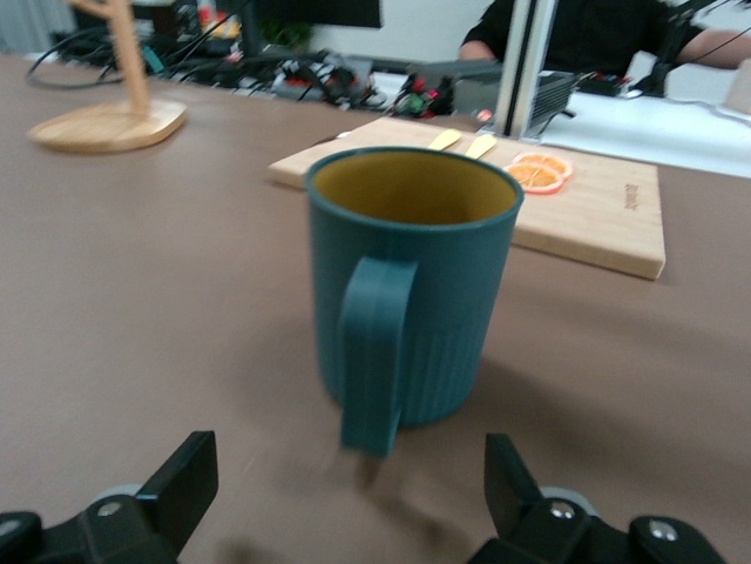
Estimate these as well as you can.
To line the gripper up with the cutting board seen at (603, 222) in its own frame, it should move 0.184 m right and 0.095 m up.
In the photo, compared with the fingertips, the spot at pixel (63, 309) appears higher.
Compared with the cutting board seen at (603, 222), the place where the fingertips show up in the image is lower.
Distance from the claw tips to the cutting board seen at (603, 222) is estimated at 0.285 m.
